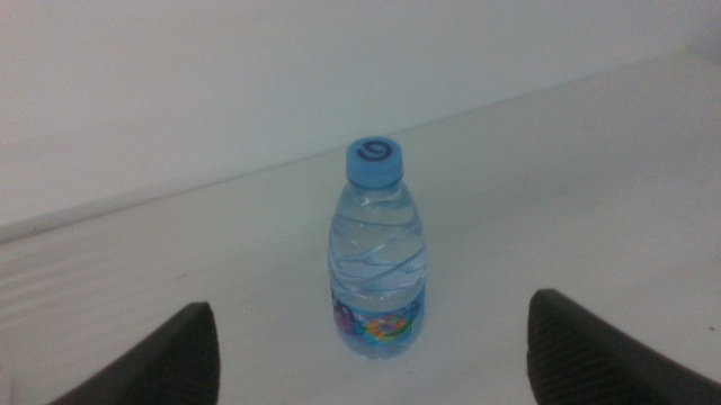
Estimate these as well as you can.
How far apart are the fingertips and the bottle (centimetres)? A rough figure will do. 18 centimeters.
